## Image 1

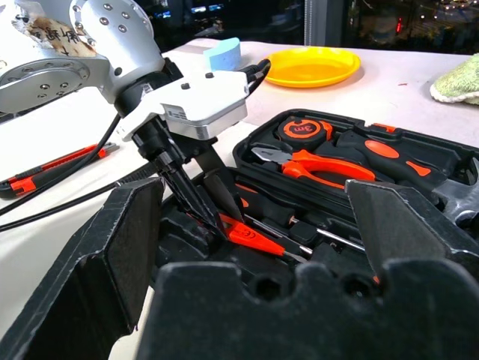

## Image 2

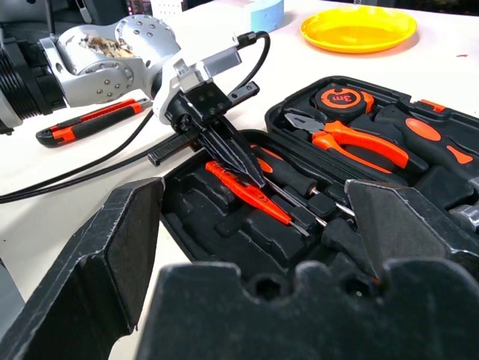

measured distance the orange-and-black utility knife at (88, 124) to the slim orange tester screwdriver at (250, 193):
10 inches
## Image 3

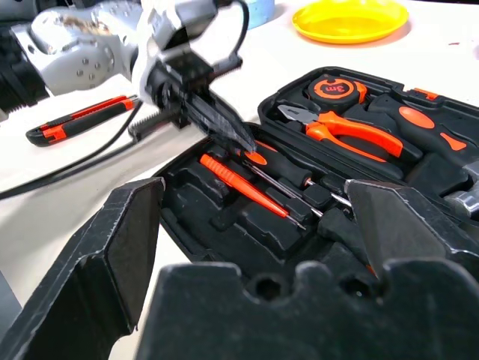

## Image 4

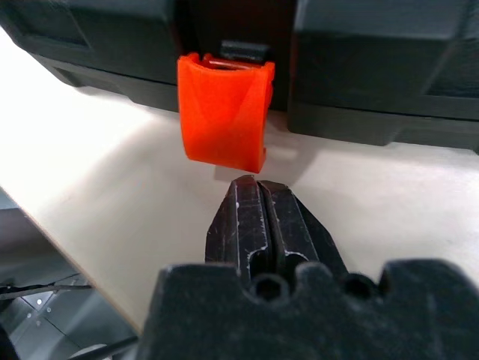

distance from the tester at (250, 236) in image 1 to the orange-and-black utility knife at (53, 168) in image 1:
11 inches
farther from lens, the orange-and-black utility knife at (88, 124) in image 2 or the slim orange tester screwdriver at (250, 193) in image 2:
the orange-and-black utility knife
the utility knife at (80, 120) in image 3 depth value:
15 inches
